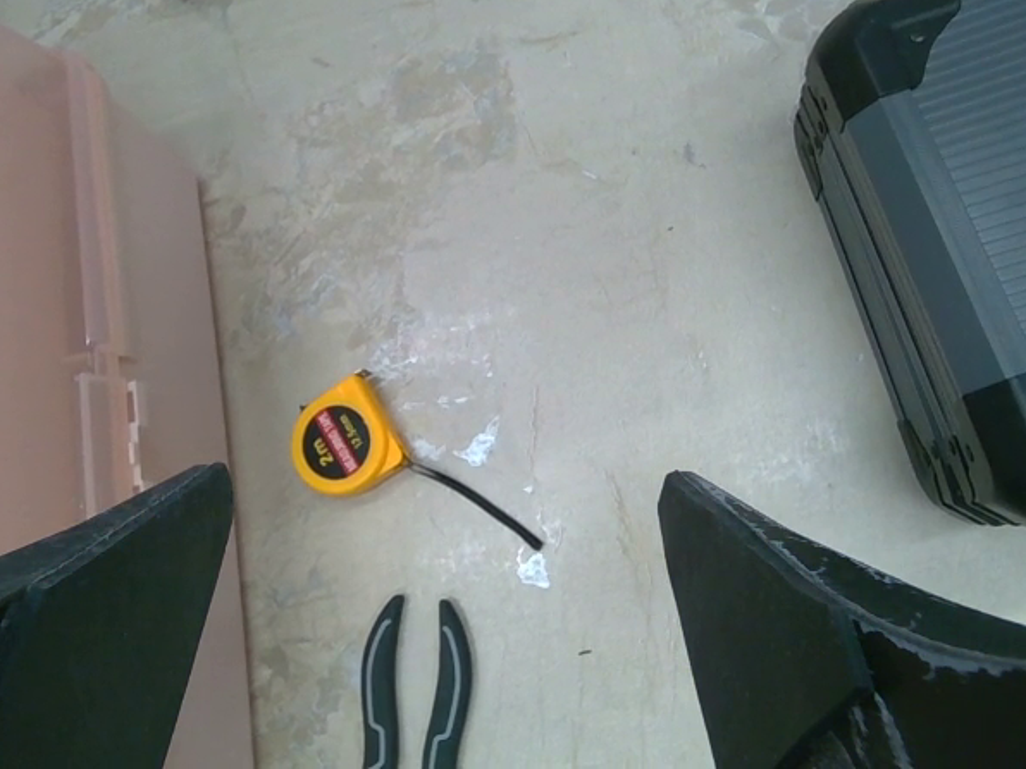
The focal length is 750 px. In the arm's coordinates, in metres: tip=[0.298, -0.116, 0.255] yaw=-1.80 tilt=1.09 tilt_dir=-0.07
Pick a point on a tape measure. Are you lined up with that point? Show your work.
Tape measure: pixel (346, 446)
Spot straight below the gripper: (599, 512)
Gap right in the image ≈ -0.131 m
Gap up in the image ≈ 0.033 m
Image right, in the arm's axes = (cos(yaw), sin(yaw)) = (cos(-1.80), sin(-1.80)) = (-0.227, -0.974)
Image up, in the arm's axes = (-sin(yaw), cos(yaw)) = (0.974, -0.227)
Move = gap right · image right + gap up · image up = -0.131 · (-0.227, -0.974) + 0.033 · (0.974, -0.227) = (0.062, 0.120) m
Target = tip + move = (0.298, -0.116) + (0.062, 0.120) = (0.360, 0.004) m
Length of the move = √(0.062² + 0.120²) = 0.135 m
Lined up (within 0.02 m)? 0.135 ≥ 0.02, so no
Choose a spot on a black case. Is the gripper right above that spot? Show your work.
Black case: pixel (1001, 110)
Spot straight below the gripper: (599, 512)
Gap right in the image ≈ 0.163 m
Gap up in the image ≈ 0.140 m
Image right, in the arm's axes = (cos(yaw), sin(yaw)) = (cos(-1.80), sin(-1.80)) = (-0.227, -0.974)
Image up, in the arm's axes = (-sin(yaw), cos(yaw)) = (0.974, -0.227)
Move = gap right · image right + gap up · image up = 0.163 · (-0.227, -0.974) + 0.140 · (0.974, -0.227) = (0.099, -0.191) m
Target = tip + move = (0.298, -0.116) + (0.099, -0.191) = (0.397, -0.307) m
Length of the move = √(0.099² + (-0.191)²) = 0.215 m
Lined up (within 0.02 m)? 0.215 ≥ 0.02, so no
